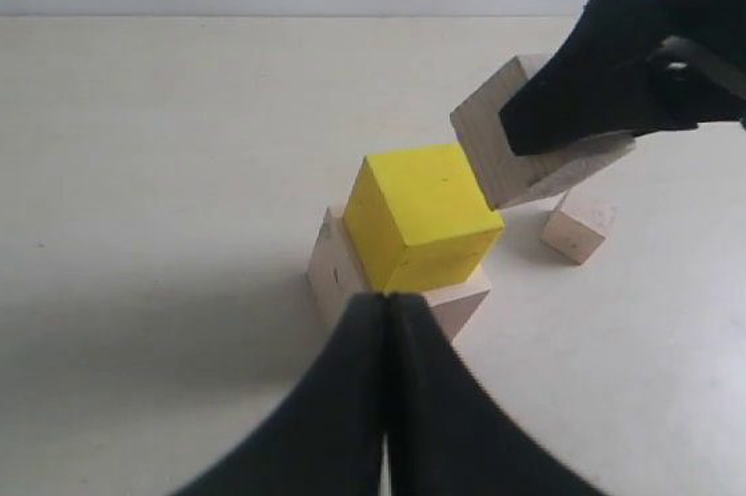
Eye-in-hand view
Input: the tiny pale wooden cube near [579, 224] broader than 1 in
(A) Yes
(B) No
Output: A
